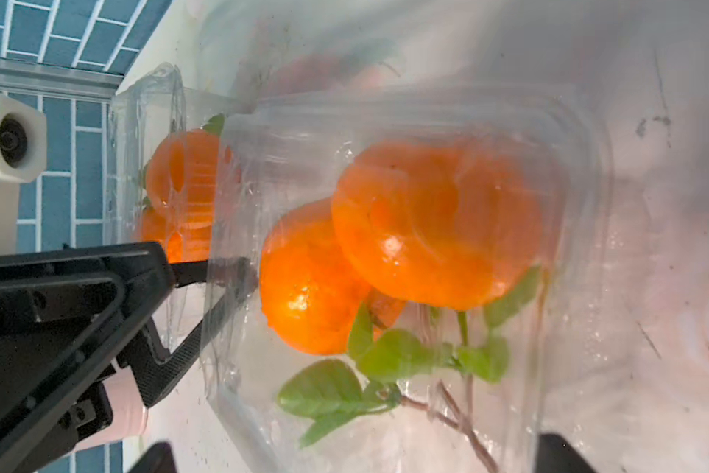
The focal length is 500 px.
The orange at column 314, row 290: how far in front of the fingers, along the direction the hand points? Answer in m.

0.075m.

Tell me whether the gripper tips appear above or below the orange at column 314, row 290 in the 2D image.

Below.

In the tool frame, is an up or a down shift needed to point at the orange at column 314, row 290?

Down.

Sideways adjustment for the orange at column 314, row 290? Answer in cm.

Left: 1.1cm.

